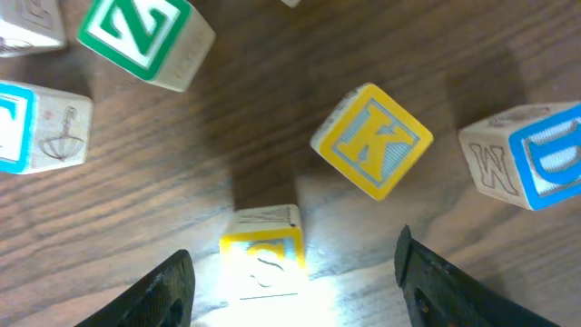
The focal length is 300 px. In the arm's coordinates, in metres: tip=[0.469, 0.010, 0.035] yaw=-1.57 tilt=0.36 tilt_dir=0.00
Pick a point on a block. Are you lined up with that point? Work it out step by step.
Block: at (372, 140)
Going straight down, the gripper lands at: (287, 257)
Gap right in the picture ≈ 0.029 m
Gap up in the picture ≈ 0.042 m
Picture right, in the arm's axes = (cos(yaw), sin(yaw)) = (cos(-1.57), sin(-1.57)) = (0.001, -1.000)
Picture up, in the arm's axes = (-sin(yaw), cos(yaw)) = (1.000, 0.001)
Move = gap right × picture right + gap up × picture up = 0.029 × (0.001, -1.000) + 0.042 × (1.000, 0.001) = (0.042, -0.029) m
Target = tip + move = (0.469, 0.010) + (0.042, -0.029) = (0.511, -0.019) m
Distance to move = √(0.042² + (-0.029)²) = 0.051 m
Lined up (within 0.02 m)? 0.051 ≥ 0.02, so no
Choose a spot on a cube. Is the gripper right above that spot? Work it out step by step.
Cube: at (45, 113)
Going straight down, the gripper lands at: (287, 257)
Gap right in the picture ≈ -0.086 m
Gap up in the picture ≈ 0.051 m
Picture right, in the arm's axes = (cos(yaw), sin(yaw)) = (cos(-1.57), sin(-1.57)) = (0.001, -1.000)
Picture up, in the arm's axes = (-sin(yaw), cos(yaw)) = (1.000, 0.001)
Move = gap right × picture right + gap up × picture up = -0.086 × (0.001, -1.000) + 0.051 × (1.000, 0.001) = (0.051, 0.086) m
Target = tip + move = (0.469, 0.010) + (0.051, 0.086) = (0.520, 0.096) m
Distance to move = √(0.051² + 0.086²) = 0.100 m
Lined up (within 0.02 m)? 0.100 ≥ 0.02, so no
